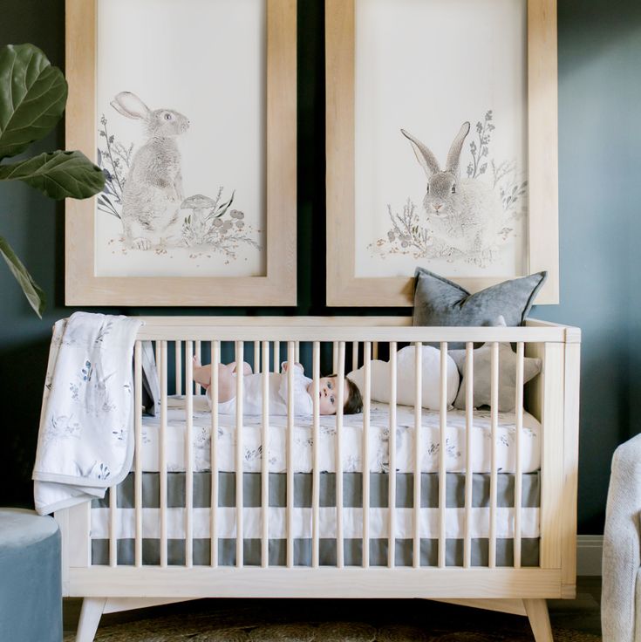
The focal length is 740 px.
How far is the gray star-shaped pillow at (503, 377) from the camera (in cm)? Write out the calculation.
Edge pixels: (454, 361), (541, 361)
Physical size ≈ 23.7 cm
Size in pixels = 541 − 454 = 87 px
Depth = focal length × physical size ÷ size in pixels = 740 × 23.7 ÷ 87 = 201.6 cm
